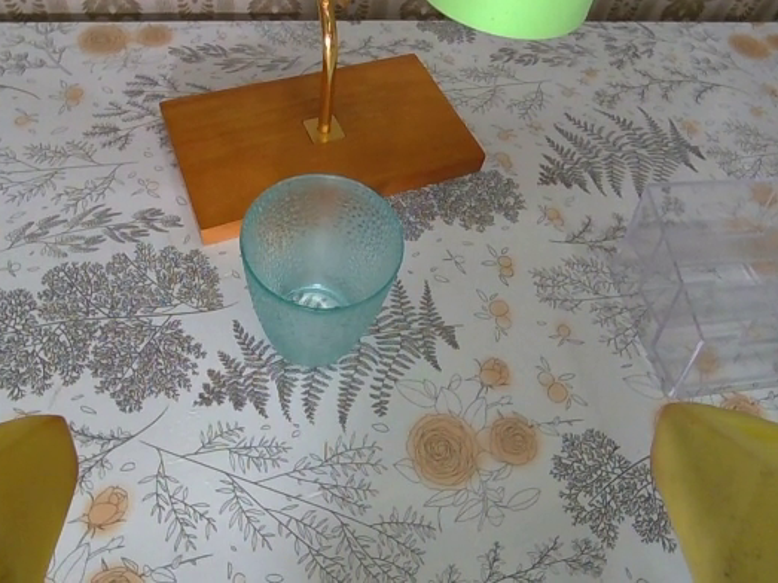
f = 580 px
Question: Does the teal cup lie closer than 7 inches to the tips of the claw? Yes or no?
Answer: no

